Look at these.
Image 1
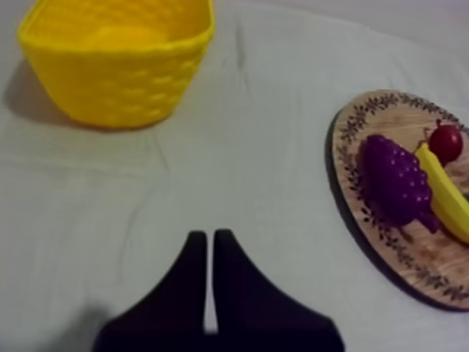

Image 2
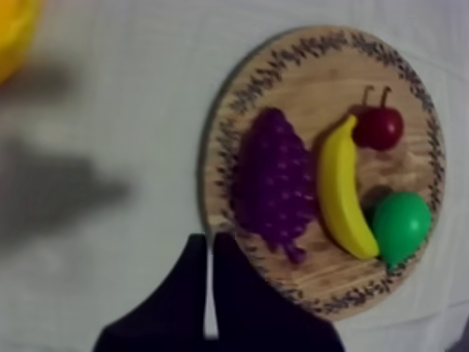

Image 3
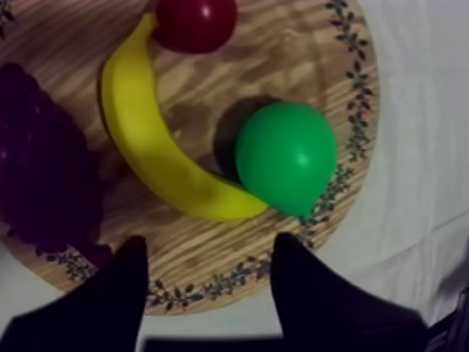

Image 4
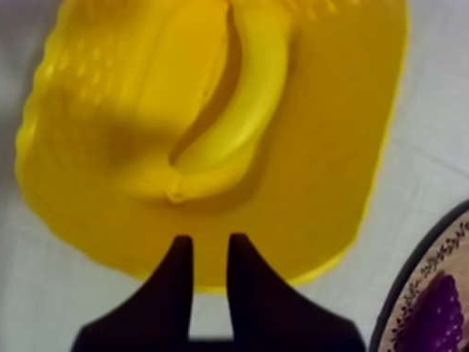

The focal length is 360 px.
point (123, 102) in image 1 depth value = 33.3 cm
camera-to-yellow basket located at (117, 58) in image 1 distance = 28.2 cm
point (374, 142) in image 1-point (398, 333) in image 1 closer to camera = point (398, 333) in image 1
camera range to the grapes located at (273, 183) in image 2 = 29.4 cm
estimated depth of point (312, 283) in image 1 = 31.3 cm
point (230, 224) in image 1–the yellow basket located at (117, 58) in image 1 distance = 17.9 cm
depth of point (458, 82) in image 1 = 61.4 cm
